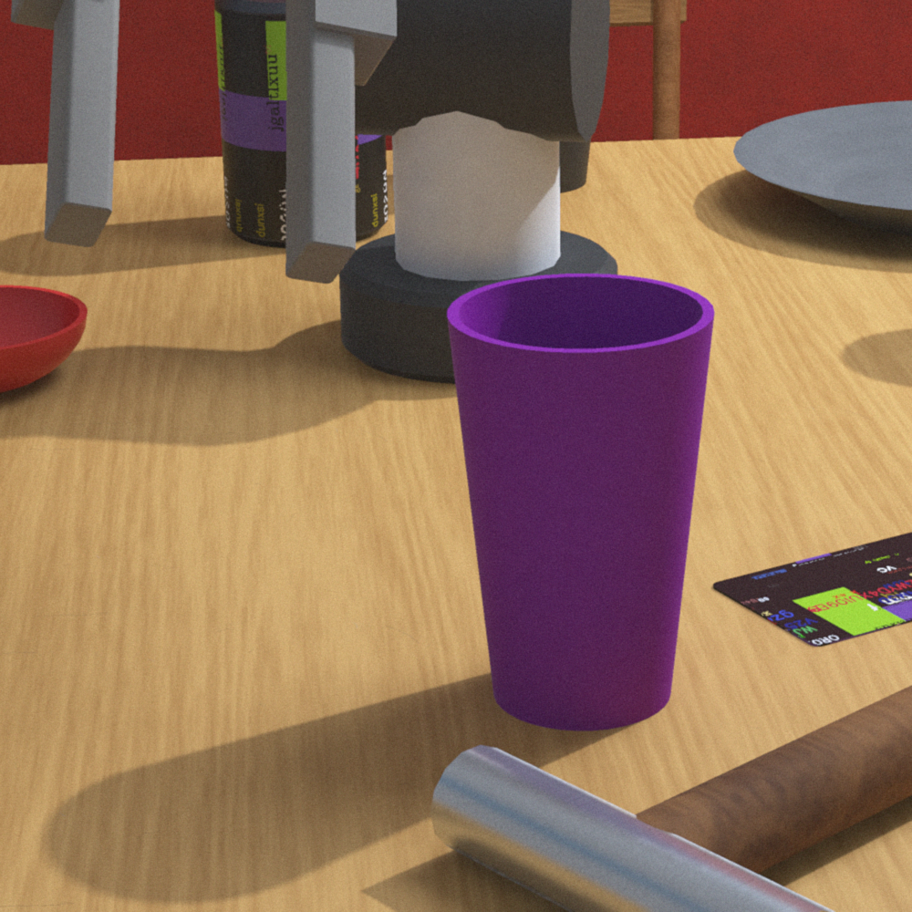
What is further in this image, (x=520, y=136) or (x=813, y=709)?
(x=520, y=136)

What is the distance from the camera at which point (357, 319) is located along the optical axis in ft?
3.270

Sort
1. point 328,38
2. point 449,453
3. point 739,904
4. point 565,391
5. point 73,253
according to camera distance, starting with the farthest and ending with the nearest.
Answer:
point 73,253, point 449,453, point 328,38, point 565,391, point 739,904

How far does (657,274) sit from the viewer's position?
1113 mm

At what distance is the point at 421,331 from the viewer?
0.976m

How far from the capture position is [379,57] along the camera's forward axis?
0.727 meters

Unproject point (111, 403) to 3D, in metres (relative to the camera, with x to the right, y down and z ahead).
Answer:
(-0.128, -0.020, 0.970)

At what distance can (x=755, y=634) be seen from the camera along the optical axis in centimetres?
76.3

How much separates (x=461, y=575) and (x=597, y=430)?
0.152 metres

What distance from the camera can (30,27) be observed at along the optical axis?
10.410ft

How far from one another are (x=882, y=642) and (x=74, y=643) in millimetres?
236

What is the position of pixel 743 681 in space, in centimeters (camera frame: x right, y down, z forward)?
(8.1, 6.4, 73.3)

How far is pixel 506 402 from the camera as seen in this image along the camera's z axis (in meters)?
0.671

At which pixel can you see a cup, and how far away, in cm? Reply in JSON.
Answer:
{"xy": [581, 485], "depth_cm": 67.4}

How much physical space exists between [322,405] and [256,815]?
31.8cm

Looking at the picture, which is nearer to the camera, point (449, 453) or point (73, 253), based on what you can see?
point (449, 453)

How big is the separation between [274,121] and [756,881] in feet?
2.070

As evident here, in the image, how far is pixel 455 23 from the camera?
3.105 ft
